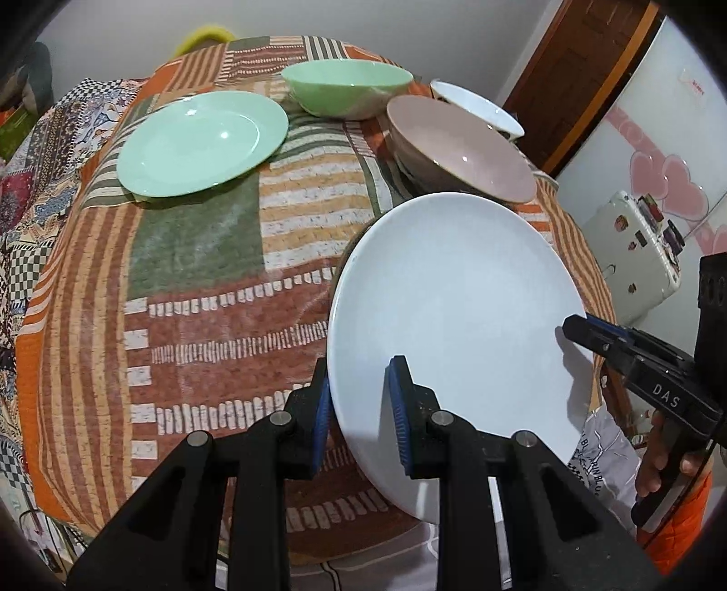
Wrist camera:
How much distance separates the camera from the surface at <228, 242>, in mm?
approx. 178mm
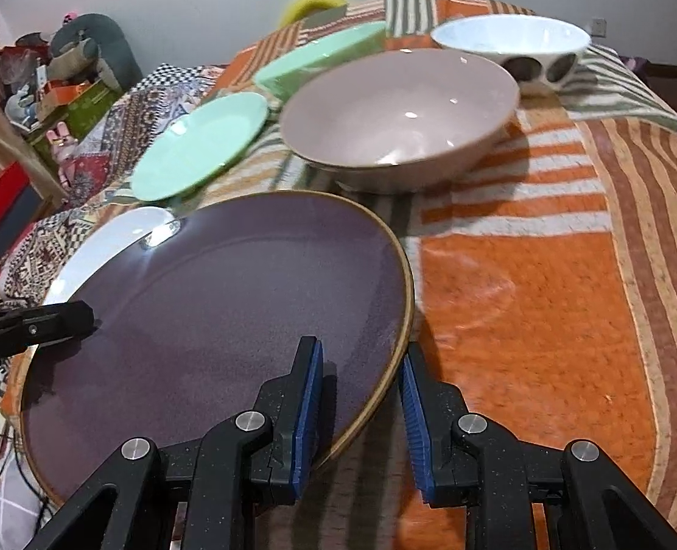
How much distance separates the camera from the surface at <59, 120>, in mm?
approx. 1208mm
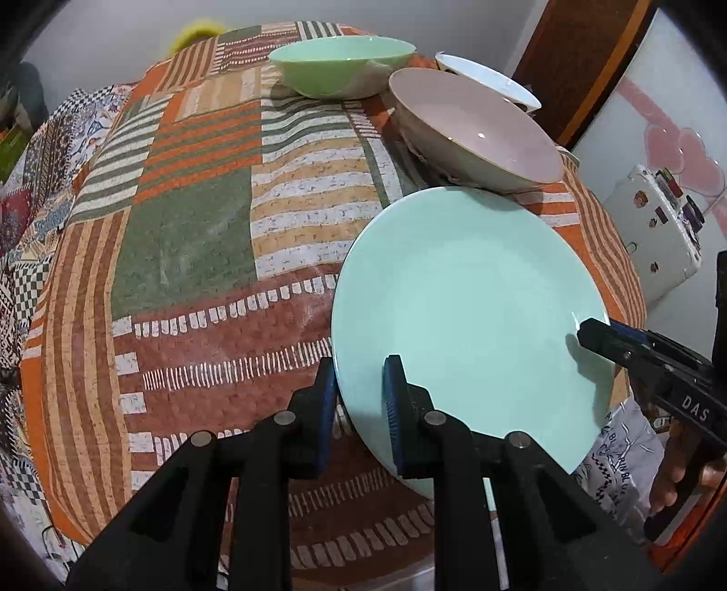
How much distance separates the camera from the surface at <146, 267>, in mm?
approx. 144mm
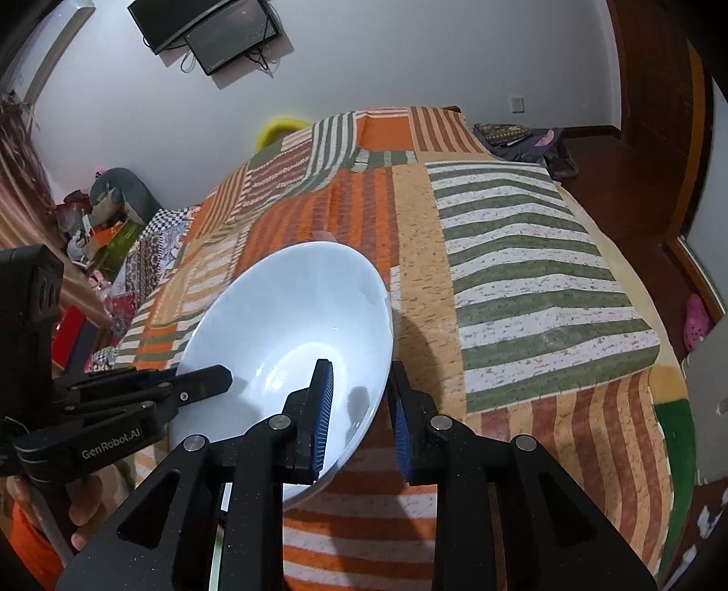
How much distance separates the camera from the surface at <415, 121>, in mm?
approx. 486mm
